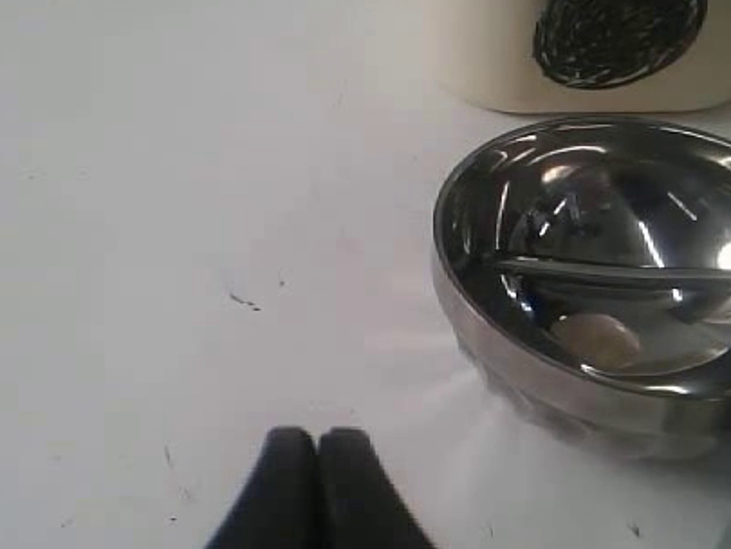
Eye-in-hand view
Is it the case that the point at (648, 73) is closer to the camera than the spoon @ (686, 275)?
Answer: No.
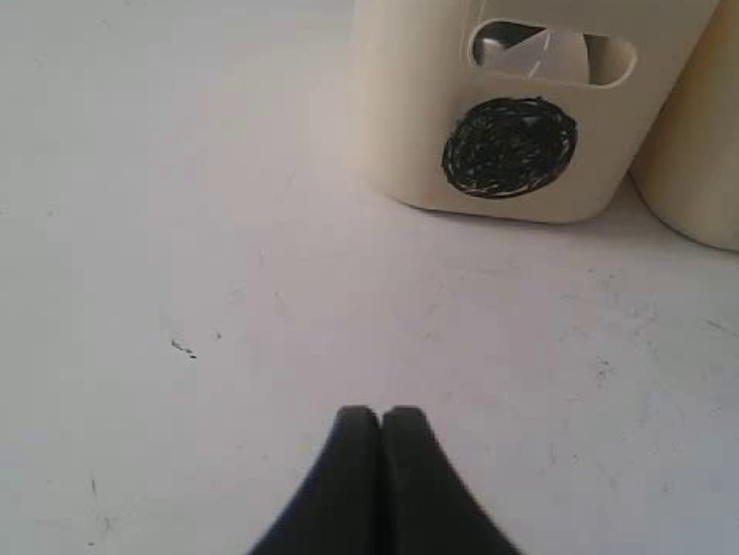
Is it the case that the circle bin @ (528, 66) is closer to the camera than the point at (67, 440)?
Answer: No.
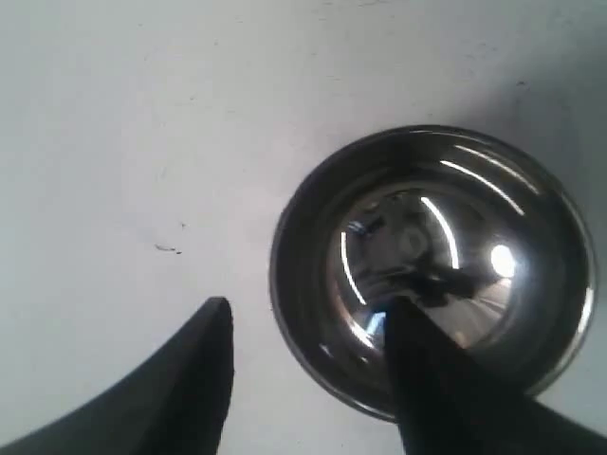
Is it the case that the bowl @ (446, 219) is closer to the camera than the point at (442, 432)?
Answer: No.
